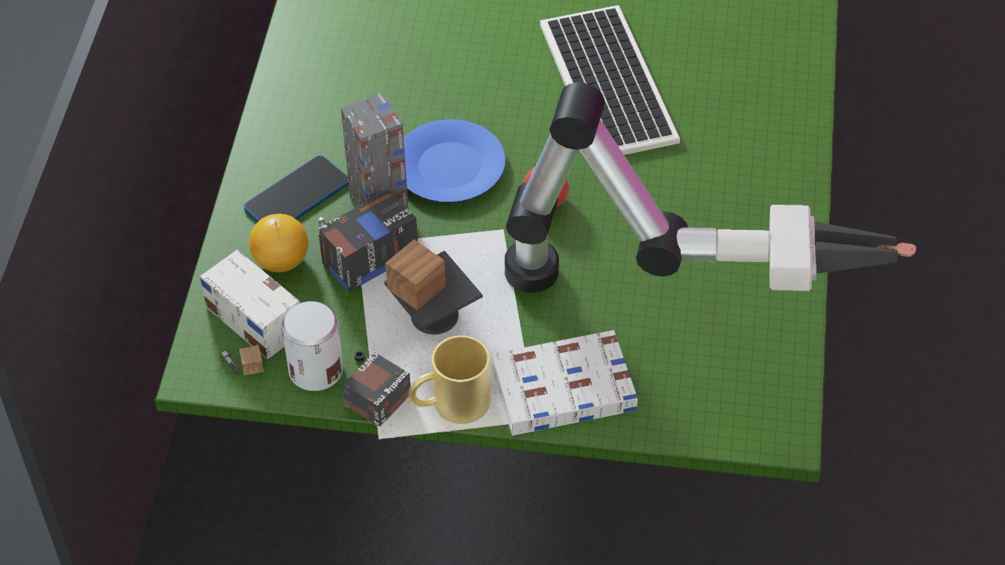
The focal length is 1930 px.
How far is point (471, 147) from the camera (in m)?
2.879
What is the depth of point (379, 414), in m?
2.544
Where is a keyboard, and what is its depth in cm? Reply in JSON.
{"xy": [615, 72], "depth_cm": 295.8}
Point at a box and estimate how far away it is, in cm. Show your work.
Position in the image: (377, 389)
Edge pixels: (355, 411), (398, 366)
Apparent span = sqrt((398 - 355)**2 + (411 - 366)**2) = 62 px
Physical span ~ 8.2 cm
Distance = focal length * physical span / apparent span = 1930 * 8.2 / 62 = 255.3 cm
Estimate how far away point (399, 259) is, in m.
2.592
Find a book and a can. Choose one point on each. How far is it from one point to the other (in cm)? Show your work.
Book: pixel (564, 382), depth ~ 257.5 cm
Can: pixel (312, 345), depth ~ 252.2 cm
Offset in the image plane ~ 33.4 cm
Depth offset = 257.5 - 252.2 = 5.3 cm
Total distance = sqrt(offset in the image plane**2 + depth offset**2) = sqrt(33.4**2 + 5.3**2) = 33.8 cm
